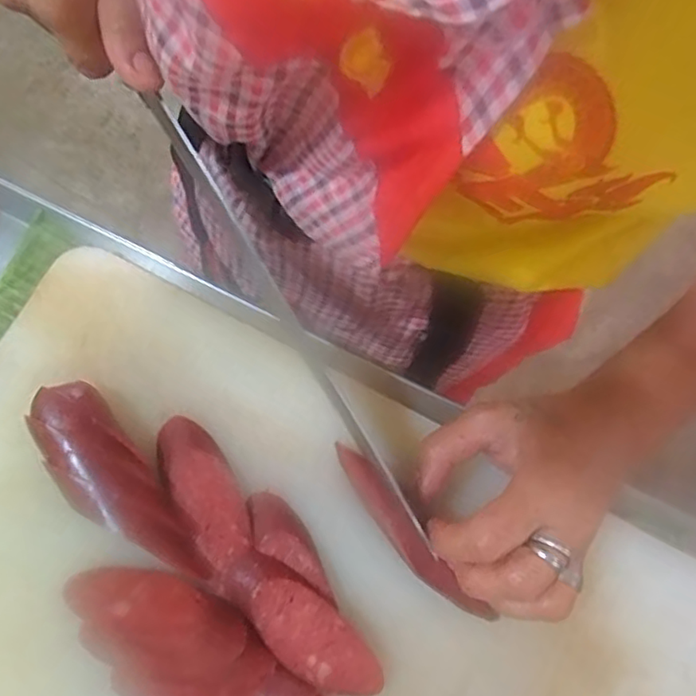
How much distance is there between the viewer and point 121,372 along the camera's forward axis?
0.352m

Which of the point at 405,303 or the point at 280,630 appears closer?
the point at 280,630

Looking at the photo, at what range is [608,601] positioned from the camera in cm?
33.6

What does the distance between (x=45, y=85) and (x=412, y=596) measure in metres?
1.625

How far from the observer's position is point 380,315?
0.426 meters

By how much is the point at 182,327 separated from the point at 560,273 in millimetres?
211

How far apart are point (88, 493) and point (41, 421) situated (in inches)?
1.77

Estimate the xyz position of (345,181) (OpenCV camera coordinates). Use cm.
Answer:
(-0.2, -7.2, 27.9)

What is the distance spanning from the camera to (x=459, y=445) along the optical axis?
30.8 cm

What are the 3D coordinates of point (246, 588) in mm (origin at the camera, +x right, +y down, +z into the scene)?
(-51, 120, 302)

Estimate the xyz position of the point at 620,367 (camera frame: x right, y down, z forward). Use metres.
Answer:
(0.139, 0.011, 0.326)

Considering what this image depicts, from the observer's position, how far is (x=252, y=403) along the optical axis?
0.351 m

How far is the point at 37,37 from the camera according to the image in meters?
1.621

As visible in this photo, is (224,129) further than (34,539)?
No

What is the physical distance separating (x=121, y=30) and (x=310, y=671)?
30.5cm

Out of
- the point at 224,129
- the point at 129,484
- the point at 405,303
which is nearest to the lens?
the point at 224,129

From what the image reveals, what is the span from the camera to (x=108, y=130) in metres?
1.408

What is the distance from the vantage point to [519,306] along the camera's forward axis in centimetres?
41.8

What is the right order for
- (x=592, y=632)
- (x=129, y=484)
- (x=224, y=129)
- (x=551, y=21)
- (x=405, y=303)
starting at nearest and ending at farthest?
(x=551, y=21) → (x=224, y=129) → (x=129, y=484) → (x=592, y=632) → (x=405, y=303)

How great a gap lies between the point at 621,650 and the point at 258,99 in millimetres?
321

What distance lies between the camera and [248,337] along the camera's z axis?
36.3 centimetres

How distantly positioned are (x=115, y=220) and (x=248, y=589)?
3.955 ft

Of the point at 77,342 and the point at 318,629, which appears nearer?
the point at 318,629
